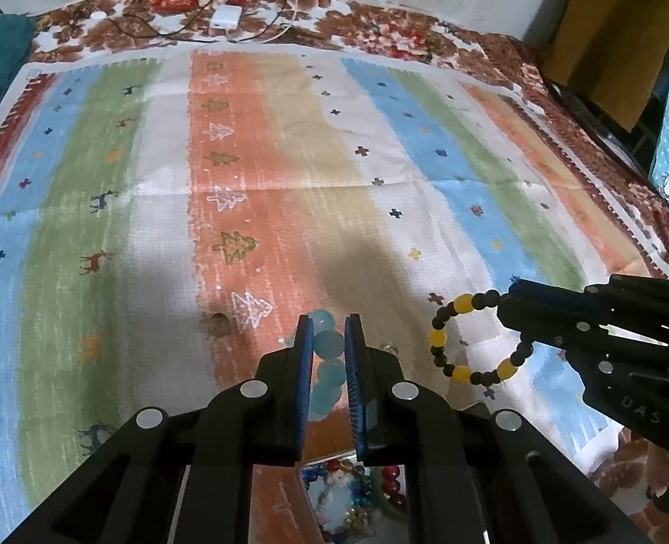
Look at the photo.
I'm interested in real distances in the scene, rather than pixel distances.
Between the point at column 517, row 316 and the point at column 204, row 196, the distance is 12.4 inches.
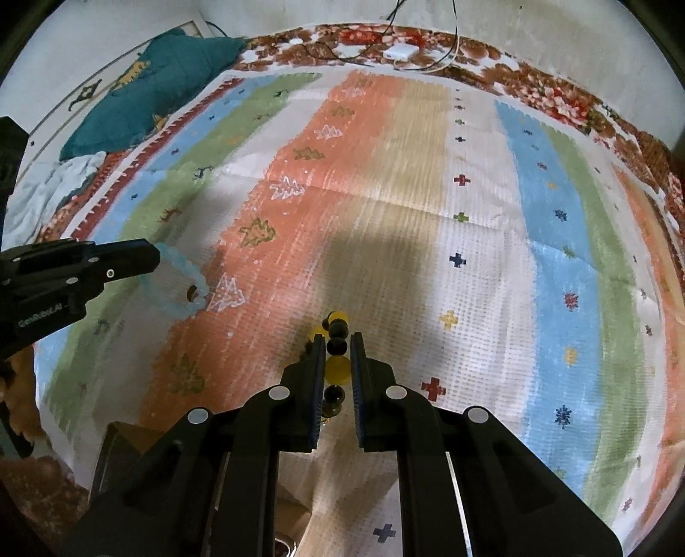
Between the point at column 180, row 197 and the point at column 133, row 150, the distance is 12.6 inches.
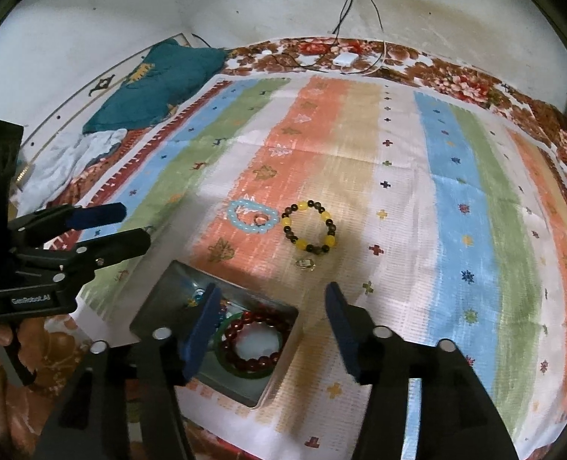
Between the point at column 175, row 352 and the point at column 433, row 213, the distance is 13.4 inches.
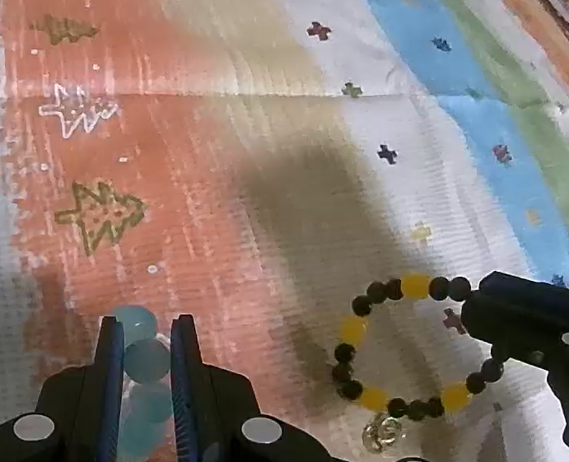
Between the point at column 495, row 172 and the point at column 253, row 63, the distance is 8.2 inches.
